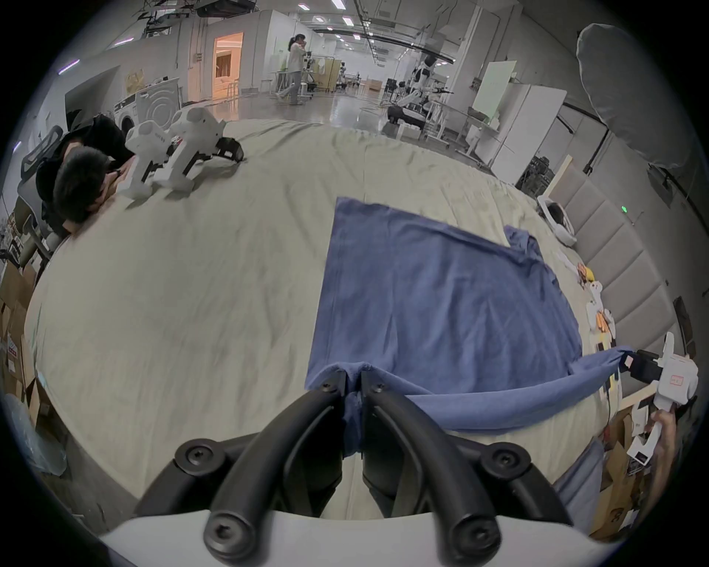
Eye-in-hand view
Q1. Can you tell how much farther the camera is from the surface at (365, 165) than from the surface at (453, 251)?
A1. 0.144 m.

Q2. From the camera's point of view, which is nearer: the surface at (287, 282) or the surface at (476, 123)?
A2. The surface at (287, 282).

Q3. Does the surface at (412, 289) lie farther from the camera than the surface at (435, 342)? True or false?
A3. True.

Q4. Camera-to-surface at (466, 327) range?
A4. 0.266 m.

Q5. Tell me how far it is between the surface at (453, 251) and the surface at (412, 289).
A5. 0.140 m.

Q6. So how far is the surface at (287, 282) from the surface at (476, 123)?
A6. 4.513 m.

